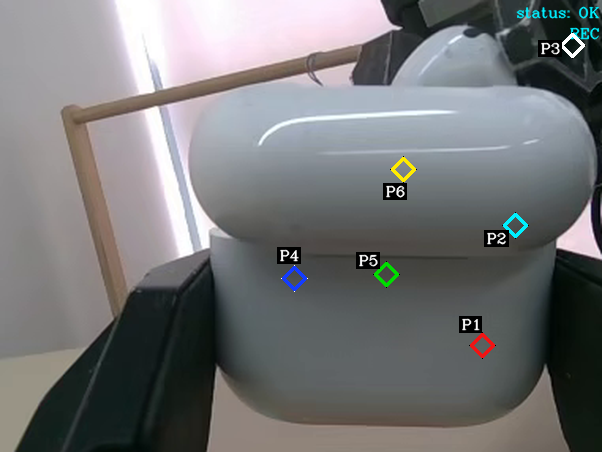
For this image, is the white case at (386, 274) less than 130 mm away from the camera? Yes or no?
Yes

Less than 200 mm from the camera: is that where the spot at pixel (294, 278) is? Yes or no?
Yes

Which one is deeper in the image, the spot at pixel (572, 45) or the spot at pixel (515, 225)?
spot at pixel (572, 45)

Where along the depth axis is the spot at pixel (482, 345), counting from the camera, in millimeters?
85

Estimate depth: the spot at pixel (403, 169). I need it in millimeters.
74

